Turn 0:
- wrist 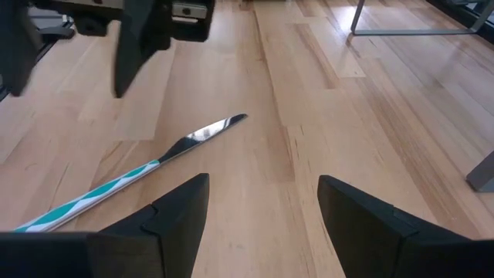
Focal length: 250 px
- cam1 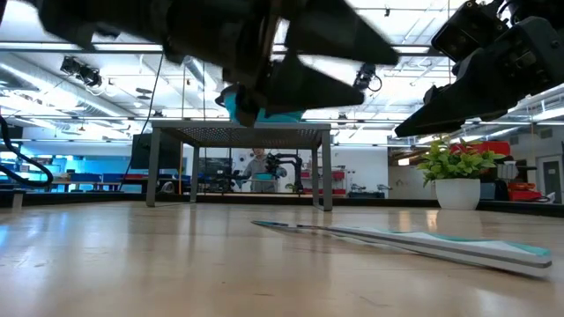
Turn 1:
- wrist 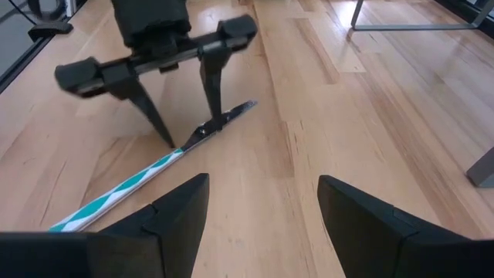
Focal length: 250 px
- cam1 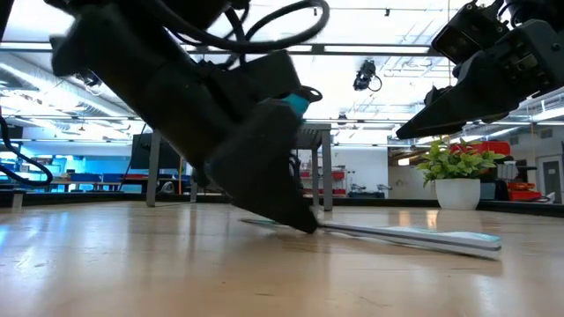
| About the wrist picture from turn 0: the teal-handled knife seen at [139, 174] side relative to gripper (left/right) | left |
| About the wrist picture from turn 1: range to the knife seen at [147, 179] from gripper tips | 15.2 cm |
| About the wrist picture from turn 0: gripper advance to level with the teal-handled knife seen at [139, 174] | 10.6 cm |
